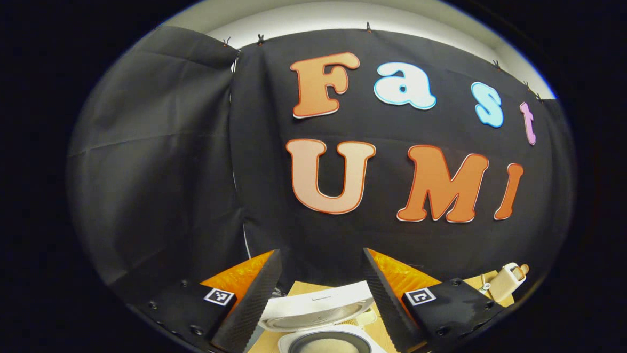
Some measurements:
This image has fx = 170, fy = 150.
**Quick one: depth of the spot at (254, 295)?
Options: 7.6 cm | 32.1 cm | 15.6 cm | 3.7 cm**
7.6 cm

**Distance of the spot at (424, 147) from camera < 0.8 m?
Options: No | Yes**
Yes

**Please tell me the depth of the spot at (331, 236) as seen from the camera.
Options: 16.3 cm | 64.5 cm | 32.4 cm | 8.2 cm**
64.5 cm

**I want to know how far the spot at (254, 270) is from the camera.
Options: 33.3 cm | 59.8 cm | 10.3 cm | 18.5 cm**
10.3 cm

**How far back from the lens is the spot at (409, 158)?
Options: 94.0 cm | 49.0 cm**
49.0 cm

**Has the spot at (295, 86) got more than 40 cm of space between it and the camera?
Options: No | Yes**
Yes

